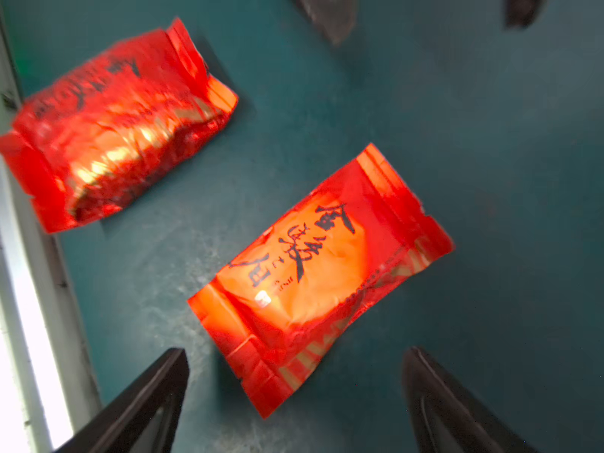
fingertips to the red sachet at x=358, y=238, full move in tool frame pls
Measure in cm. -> right: 2.9 centimetres, up: 3.4 centimetres, forward: 3.0 centimetres
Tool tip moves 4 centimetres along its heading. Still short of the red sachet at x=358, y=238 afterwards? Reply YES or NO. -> NO
